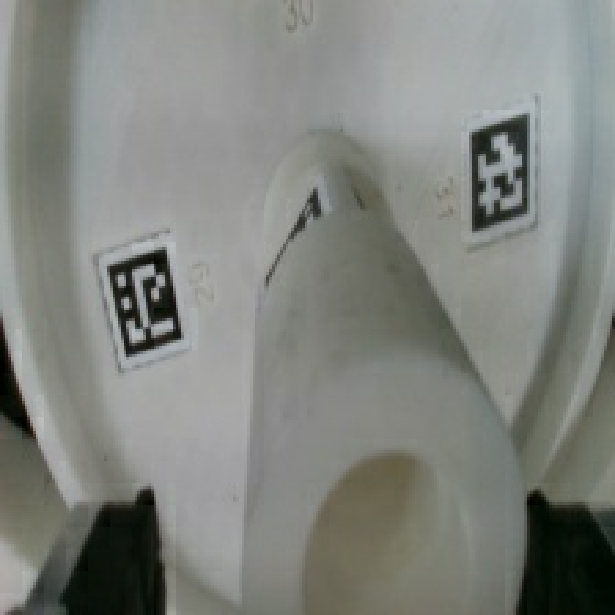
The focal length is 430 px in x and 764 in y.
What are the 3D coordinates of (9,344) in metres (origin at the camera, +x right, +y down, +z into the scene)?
(-0.096, 0.007, 0.137)

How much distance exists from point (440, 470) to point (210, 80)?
105 mm

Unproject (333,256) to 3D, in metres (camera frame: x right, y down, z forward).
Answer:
(0.004, -0.005, 0.079)

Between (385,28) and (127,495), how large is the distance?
13.1 centimetres

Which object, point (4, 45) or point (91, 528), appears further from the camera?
point (4, 45)

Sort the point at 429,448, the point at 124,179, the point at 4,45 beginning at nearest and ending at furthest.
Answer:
the point at 429,448 < the point at 4,45 < the point at 124,179

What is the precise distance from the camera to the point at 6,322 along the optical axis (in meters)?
0.136

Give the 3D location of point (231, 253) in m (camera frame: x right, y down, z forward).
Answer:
(-0.028, -0.009, 0.149)

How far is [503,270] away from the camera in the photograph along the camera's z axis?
0.515 ft

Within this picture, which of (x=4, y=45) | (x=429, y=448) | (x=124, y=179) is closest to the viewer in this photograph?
(x=429, y=448)

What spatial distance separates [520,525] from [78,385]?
14.3 centimetres

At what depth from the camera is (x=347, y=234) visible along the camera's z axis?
0.084 metres

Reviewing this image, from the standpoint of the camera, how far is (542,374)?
0.536ft

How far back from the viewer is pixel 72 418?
0.495 ft

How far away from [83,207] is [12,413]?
56 millimetres

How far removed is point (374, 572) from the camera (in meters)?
0.075

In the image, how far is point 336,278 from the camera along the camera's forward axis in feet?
0.241

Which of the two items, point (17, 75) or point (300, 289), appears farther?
point (17, 75)

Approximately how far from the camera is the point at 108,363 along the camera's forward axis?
6.07 inches

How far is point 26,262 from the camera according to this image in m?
0.136

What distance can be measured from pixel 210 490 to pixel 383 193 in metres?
0.091

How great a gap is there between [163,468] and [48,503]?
40 mm

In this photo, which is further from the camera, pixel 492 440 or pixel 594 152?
pixel 594 152
